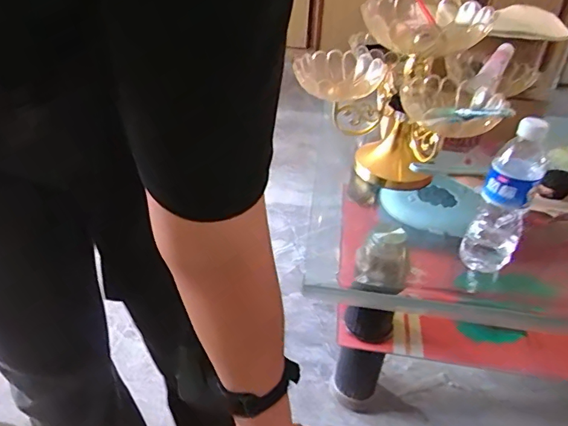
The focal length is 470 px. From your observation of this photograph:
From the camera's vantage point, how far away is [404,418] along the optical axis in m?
0.934

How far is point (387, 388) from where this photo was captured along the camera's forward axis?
3.236 feet

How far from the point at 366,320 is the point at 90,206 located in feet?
2.031

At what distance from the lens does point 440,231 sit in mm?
985

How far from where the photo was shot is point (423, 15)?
80.5cm

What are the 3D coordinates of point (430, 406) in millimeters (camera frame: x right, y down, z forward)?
(298, 394, 966)

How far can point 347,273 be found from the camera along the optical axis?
1.127 m

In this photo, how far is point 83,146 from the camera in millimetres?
371

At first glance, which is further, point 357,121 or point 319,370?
point 319,370

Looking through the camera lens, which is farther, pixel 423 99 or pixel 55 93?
pixel 423 99

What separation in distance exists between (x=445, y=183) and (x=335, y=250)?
1.198 feet

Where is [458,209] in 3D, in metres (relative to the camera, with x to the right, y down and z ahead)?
(0.373, -0.008, 1.019)

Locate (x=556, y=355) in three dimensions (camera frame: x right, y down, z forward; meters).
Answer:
(0.477, 0.250, 0.842)

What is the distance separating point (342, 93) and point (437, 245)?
0.420 meters

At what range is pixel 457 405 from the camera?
968mm

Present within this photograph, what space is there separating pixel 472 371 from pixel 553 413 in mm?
164

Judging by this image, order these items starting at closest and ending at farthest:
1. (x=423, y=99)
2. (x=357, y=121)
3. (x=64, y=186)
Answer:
(x=64, y=186)
(x=423, y=99)
(x=357, y=121)

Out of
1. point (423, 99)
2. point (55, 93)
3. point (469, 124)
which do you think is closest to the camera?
point (55, 93)

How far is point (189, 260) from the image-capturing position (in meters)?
0.279

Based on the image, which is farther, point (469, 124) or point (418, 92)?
point (418, 92)

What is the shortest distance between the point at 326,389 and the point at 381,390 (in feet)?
0.376

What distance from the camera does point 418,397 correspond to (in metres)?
0.982

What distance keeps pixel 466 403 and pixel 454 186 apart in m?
0.451
